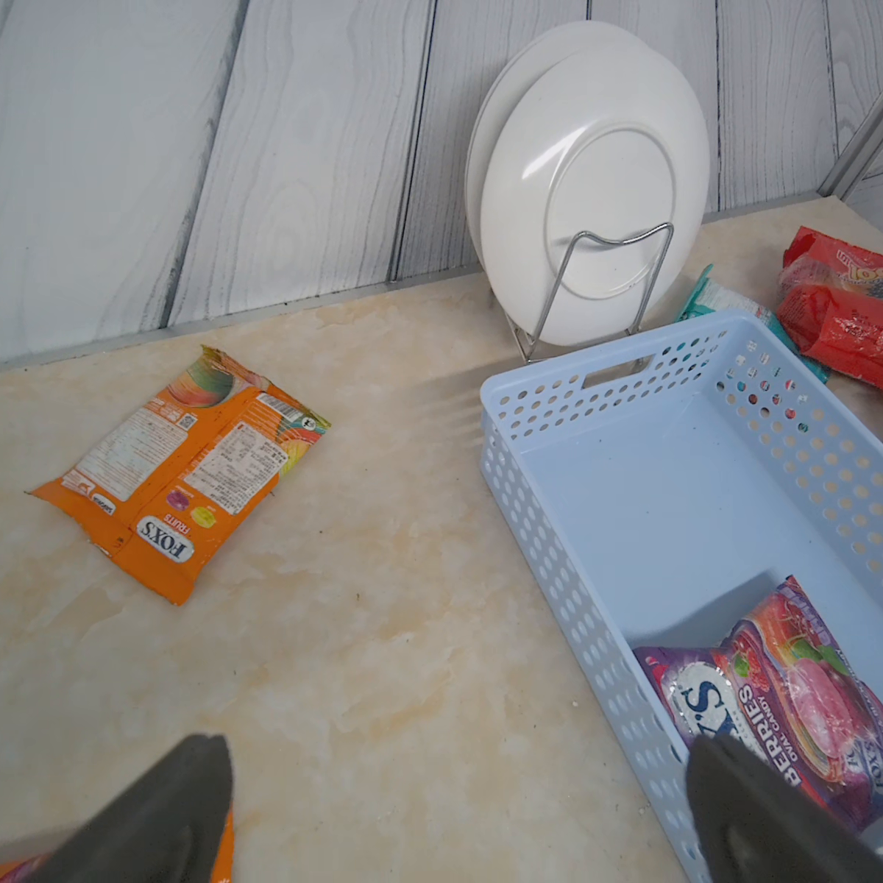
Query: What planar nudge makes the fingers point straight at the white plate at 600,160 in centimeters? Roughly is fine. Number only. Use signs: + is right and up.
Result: (11, 11)
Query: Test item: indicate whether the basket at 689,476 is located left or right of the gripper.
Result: right
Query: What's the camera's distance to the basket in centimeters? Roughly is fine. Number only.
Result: 41
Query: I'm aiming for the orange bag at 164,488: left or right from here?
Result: left
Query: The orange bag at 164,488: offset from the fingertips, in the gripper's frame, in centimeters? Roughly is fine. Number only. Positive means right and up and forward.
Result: (-19, -8, 24)
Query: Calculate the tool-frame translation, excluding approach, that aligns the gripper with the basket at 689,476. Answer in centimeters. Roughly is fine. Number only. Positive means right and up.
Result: (20, -10)
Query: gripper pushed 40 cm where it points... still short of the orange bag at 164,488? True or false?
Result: False
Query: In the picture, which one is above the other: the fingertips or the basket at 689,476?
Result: The basket at 689,476
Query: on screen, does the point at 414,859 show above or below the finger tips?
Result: Below
